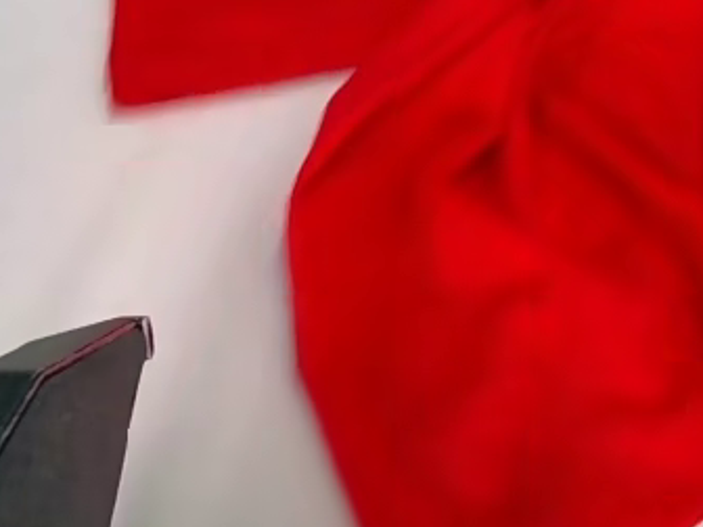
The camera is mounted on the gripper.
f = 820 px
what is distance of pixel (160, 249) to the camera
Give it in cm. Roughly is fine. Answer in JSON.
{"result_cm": 22}
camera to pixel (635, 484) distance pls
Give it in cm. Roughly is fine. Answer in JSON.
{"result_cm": 18}
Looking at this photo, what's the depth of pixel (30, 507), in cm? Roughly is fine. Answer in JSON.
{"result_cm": 7}
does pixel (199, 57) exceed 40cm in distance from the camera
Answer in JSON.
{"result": false}
